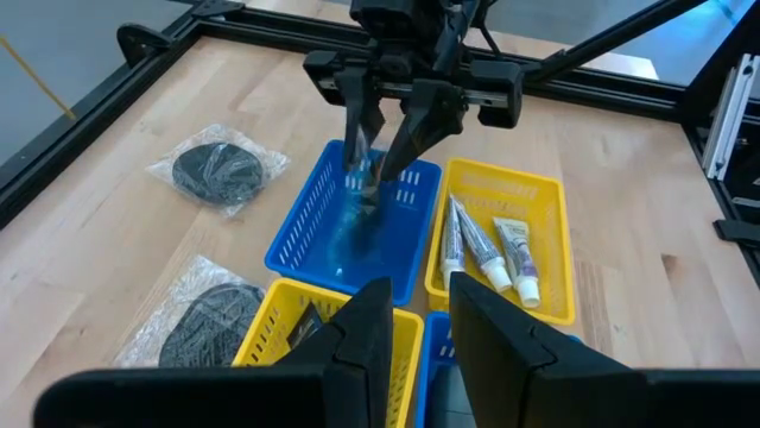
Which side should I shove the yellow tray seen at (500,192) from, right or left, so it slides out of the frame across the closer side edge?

left

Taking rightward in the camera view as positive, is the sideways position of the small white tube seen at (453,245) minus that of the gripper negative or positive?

positive

